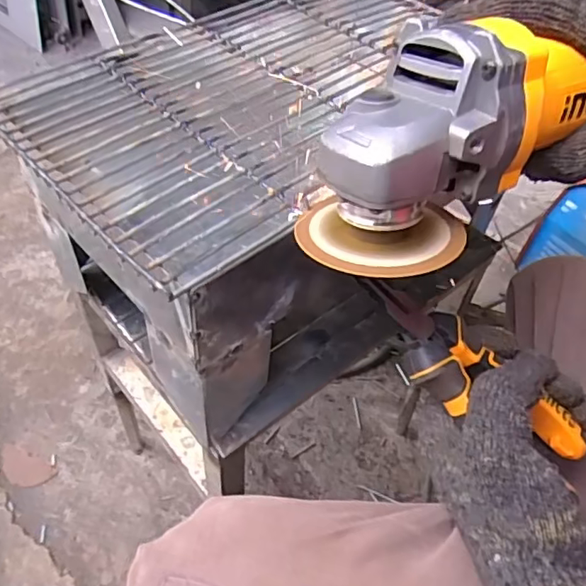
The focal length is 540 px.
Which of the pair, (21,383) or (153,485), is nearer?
(153,485)

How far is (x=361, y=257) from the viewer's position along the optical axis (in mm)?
246

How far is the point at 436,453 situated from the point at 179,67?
31.3 cm

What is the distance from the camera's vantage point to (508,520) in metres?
0.258

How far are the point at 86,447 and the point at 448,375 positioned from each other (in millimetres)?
658

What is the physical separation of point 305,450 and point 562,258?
1.487ft

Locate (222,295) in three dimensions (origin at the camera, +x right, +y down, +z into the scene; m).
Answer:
(-0.037, 0.002, 0.276)

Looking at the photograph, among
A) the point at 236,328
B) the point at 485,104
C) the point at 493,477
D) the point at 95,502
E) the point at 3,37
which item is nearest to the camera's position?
the point at 485,104

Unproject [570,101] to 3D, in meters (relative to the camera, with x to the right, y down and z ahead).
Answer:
(0.129, -0.089, 0.255)

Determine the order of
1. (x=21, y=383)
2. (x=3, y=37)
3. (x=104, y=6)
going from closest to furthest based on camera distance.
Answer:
(x=21, y=383) < (x=104, y=6) < (x=3, y=37)

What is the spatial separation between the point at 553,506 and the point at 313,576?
4.60 inches

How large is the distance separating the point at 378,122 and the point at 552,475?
0.184 meters

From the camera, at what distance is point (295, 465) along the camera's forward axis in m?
0.794

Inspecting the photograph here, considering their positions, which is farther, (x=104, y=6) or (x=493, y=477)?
(x=104, y=6)

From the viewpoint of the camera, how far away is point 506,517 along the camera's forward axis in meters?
0.258

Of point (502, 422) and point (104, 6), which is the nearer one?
point (502, 422)

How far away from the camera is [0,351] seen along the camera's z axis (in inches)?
35.03

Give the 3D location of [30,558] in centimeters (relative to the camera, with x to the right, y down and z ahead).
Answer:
(-33.9, 34.2, 67.6)

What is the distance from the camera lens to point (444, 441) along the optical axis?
29.9 centimetres

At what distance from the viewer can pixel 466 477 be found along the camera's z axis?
0.891 ft

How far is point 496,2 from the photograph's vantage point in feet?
0.829

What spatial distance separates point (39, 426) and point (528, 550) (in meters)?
0.742

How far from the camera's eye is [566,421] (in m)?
0.315
